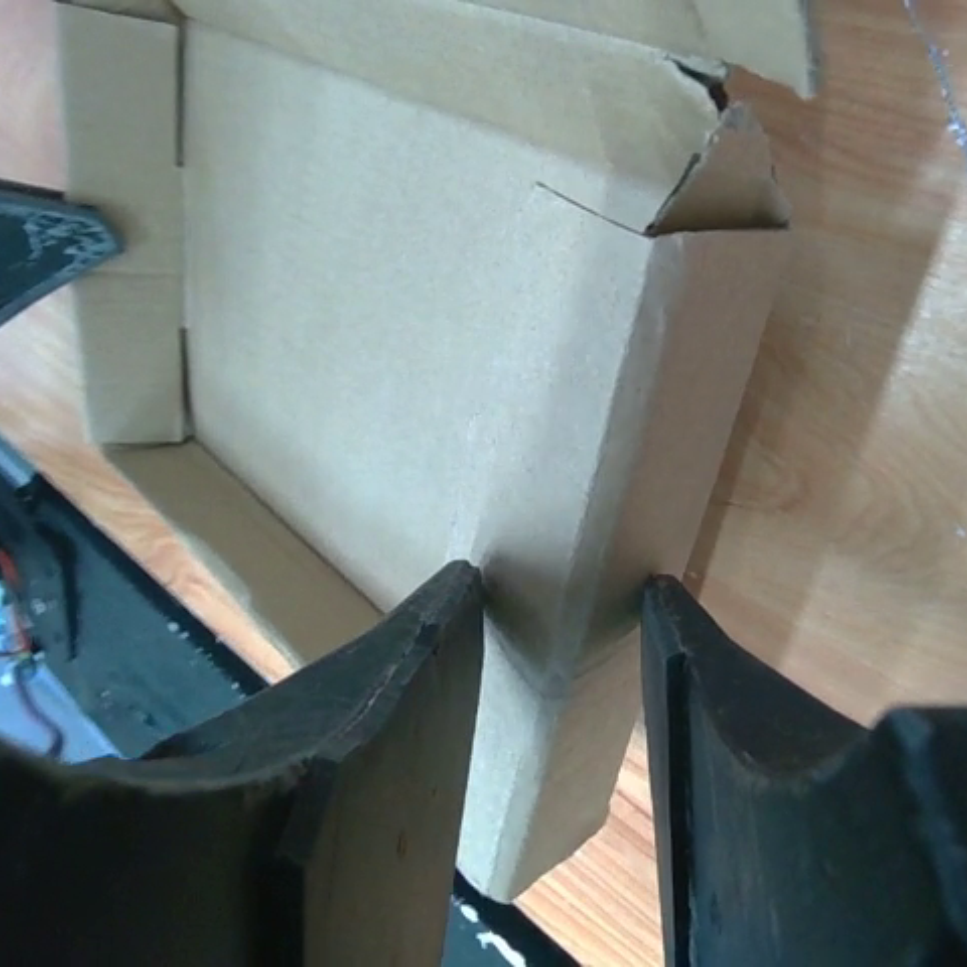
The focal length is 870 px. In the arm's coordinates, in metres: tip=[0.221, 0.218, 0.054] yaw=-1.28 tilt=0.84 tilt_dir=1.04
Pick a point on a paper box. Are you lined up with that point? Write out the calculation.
Paper box: pixel (440, 196)
Going straight down, the gripper lands at: (559, 583)
Offset right in the image ≈ -0.052 m
Offset up in the image ≈ 0.065 m
Image right, in the arm's axes = (cos(yaw), sin(yaw)) = (cos(-1.28), sin(-1.28)) = (0.287, -0.958)
Image up, in the arm's axes = (-sin(yaw), cos(yaw)) = (0.958, 0.287)
Move = offset right × image right + offset up × image up = -0.052 × (0.287, -0.958) + 0.065 × (0.958, 0.287) = (0.047, 0.068) m
New position = tip + move = (0.221, 0.218) + (0.047, 0.068) = (0.268, 0.286) m
Distance to move = √(0.047² + 0.068²) = 0.083 m
Lined up (within 0.02 m)? 0.083 ≥ 0.02, so no
